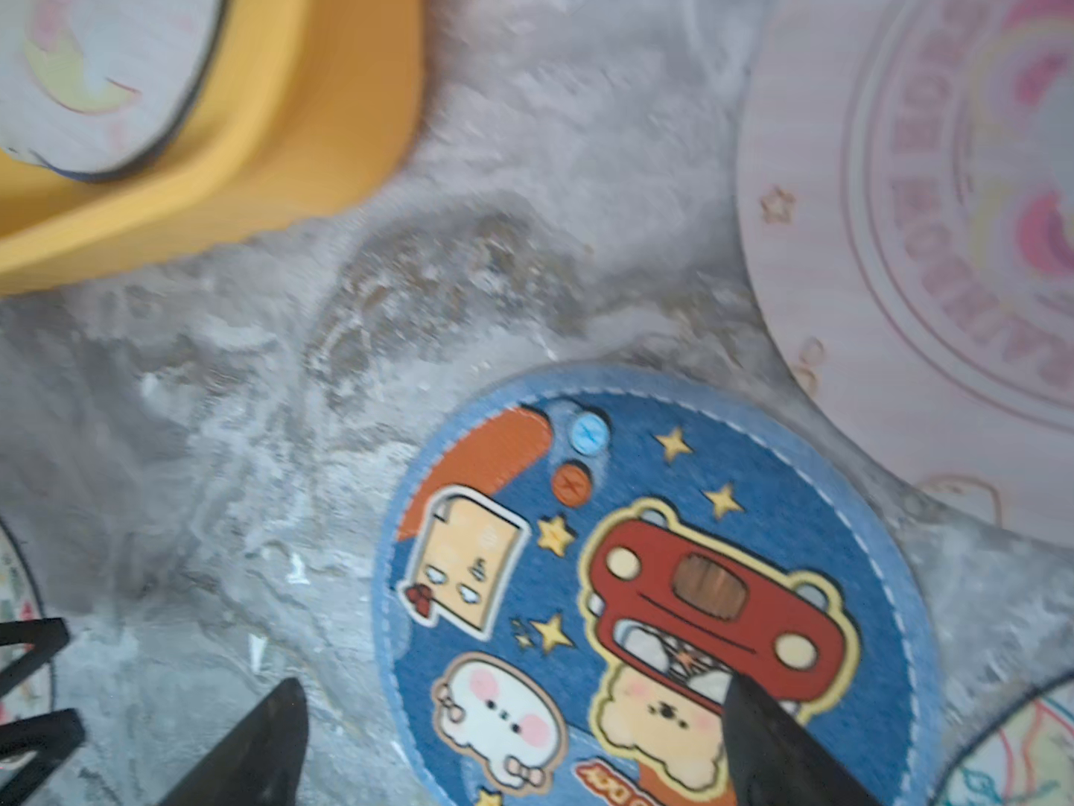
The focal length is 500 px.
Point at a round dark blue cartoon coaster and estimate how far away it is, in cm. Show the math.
Pixel: (625, 544)
Endpoints: (376, 623), (925, 615)
Size in the image = √((925 − 376)² + (623 − 615)²) = 549 px
Actual size ≈ 18.7 cm
Distance from the camera = focal length × actual size / size in the image = 500 × 18.7 / 549 = 17.0 cm
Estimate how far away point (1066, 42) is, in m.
0.114
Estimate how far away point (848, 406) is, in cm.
13.7
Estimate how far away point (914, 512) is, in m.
0.134
